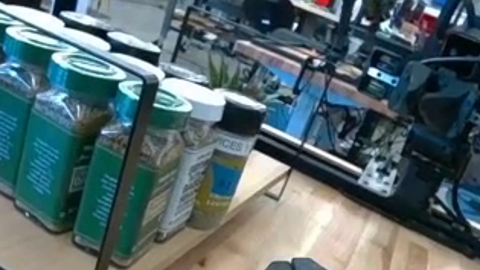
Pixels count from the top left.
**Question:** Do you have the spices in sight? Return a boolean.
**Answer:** True

